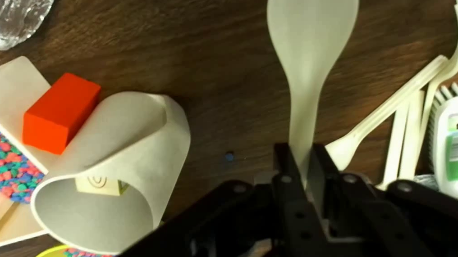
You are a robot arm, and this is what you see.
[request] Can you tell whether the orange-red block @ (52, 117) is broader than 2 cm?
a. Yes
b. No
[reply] a. Yes
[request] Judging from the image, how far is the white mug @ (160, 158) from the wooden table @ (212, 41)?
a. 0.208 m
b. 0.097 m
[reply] b. 0.097 m
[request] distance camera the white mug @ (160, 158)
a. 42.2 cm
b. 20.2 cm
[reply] b. 20.2 cm
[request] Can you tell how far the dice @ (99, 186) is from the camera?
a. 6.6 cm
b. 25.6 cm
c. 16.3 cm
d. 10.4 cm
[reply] b. 25.6 cm
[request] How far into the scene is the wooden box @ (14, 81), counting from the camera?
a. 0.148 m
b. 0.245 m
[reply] b. 0.245 m
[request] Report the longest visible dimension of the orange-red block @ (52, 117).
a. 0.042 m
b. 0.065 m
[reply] b. 0.065 m
